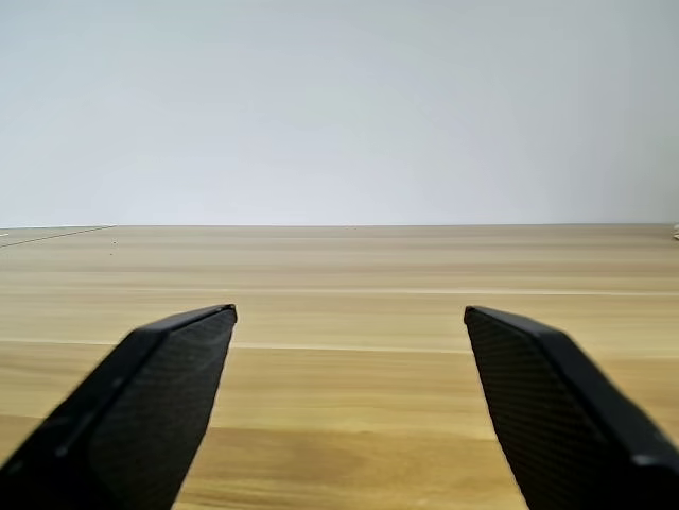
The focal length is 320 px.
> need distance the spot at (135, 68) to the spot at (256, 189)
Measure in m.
0.275m
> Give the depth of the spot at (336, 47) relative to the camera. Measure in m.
0.517m
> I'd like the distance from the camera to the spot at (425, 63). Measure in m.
0.521m
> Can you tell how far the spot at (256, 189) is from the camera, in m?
0.609m
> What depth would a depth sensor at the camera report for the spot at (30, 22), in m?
0.518m
